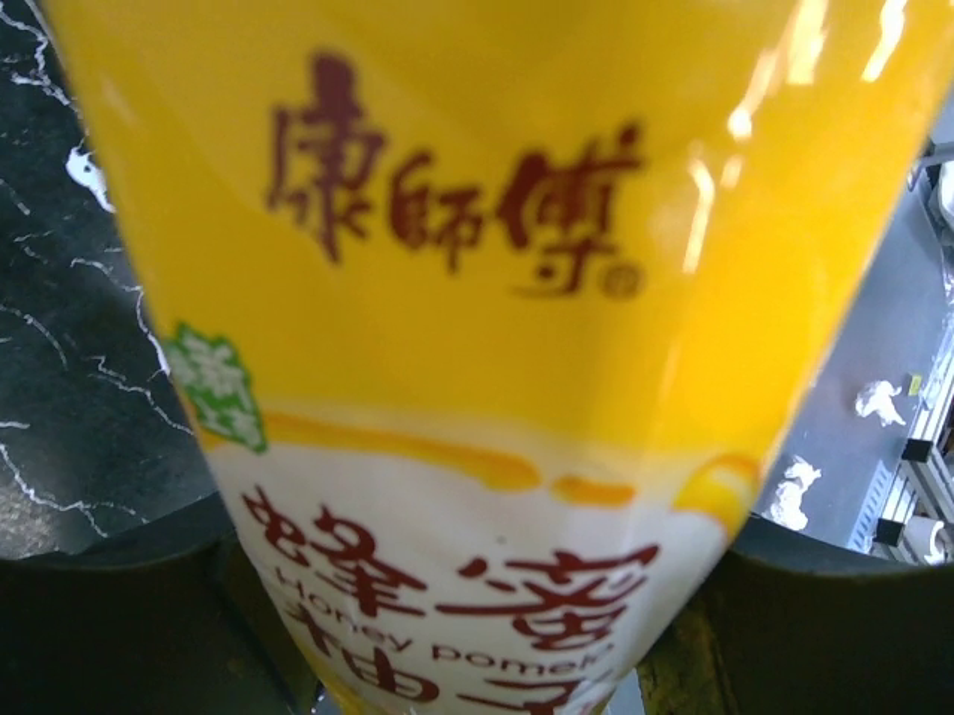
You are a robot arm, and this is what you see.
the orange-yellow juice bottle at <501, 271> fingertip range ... 11 centimeters
